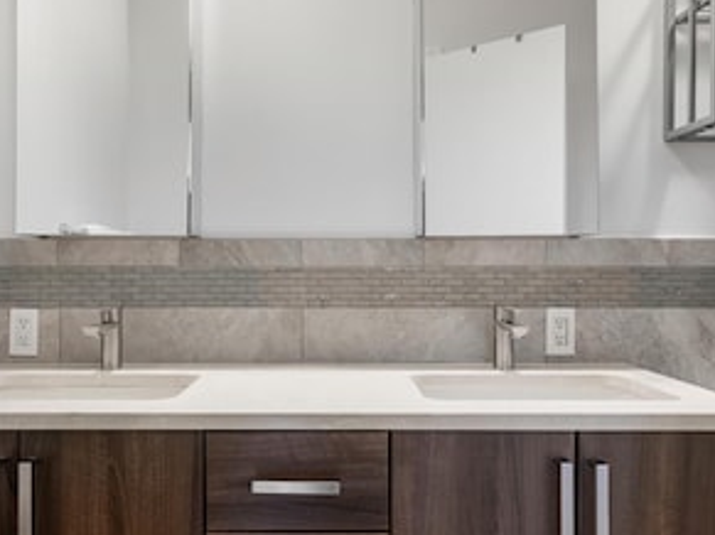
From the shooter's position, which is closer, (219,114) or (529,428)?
(529,428)

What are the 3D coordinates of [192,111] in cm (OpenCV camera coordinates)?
(-39, -37, 172)

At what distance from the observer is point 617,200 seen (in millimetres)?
1835

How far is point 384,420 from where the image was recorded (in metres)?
1.19

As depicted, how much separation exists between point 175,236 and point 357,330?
0.49 metres

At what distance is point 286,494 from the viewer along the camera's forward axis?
46.7 inches

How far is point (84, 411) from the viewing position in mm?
1175

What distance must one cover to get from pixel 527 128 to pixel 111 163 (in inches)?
38.4

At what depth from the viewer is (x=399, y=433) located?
1.20 metres

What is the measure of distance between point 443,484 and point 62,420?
62cm

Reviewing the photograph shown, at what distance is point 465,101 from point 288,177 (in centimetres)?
46

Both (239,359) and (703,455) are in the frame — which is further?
(239,359)

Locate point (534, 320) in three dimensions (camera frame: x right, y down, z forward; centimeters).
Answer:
(42, 13, 179)

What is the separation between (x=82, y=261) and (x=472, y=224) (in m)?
0.94

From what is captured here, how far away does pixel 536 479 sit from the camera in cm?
120

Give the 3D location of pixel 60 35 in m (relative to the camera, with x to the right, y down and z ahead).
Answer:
(-0.71, -0.55, 1.72)

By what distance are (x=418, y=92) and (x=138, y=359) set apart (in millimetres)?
938

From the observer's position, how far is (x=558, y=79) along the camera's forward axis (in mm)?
1737

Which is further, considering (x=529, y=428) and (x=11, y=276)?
(x=11, y=276)

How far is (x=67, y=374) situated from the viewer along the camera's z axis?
5.32 ft

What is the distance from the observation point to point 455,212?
1745 millimetres
